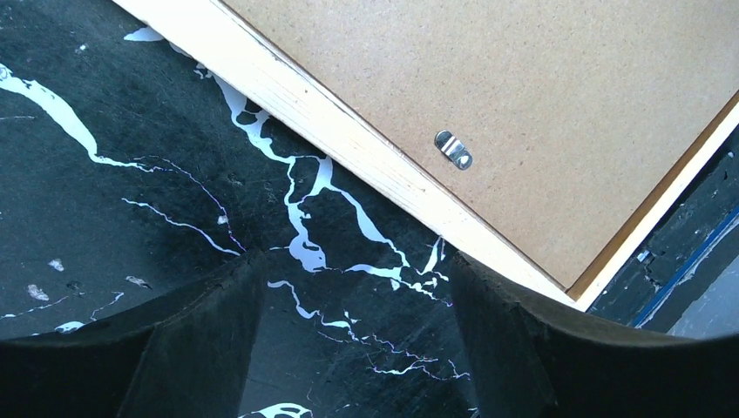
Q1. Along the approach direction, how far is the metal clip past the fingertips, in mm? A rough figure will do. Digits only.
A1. 36

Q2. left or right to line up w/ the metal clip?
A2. right

